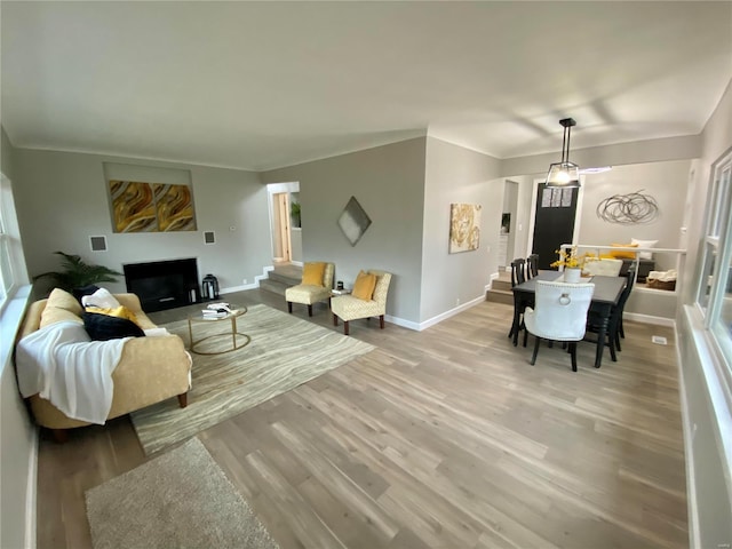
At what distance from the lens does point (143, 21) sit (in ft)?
5.17

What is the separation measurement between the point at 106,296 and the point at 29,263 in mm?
2148

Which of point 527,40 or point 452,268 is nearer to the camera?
point 527,40

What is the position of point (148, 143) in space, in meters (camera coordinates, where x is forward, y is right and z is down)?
(4.22, -3.07, -1.85)

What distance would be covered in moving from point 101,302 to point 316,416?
8.63 feet

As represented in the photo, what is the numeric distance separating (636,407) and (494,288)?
3468 millimetres

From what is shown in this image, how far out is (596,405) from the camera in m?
2.56

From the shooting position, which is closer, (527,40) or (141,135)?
(527,40)

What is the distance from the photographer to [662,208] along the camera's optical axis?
6.19 meters

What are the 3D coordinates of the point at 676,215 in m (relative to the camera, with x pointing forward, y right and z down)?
(6.07, 6.30, -1.19)

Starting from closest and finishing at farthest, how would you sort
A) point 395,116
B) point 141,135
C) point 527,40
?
point 527,40, point 395,116, point 141,135

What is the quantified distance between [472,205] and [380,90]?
9.39 feet

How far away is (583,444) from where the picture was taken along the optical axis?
83.8 inches

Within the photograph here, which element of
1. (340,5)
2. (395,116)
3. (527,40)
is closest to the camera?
(340,5)

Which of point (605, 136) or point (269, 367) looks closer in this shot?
point (269, 367)

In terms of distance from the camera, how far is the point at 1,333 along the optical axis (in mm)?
2117

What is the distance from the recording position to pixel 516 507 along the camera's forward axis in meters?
1.67

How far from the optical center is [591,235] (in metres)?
6.90

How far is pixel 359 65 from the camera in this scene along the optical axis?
2.07 m

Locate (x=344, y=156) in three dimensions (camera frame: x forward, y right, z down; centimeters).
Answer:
(480, -34, -190)

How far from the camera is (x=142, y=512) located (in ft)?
5.43

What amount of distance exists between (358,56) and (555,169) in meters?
2.80

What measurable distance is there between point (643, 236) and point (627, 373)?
5.03m
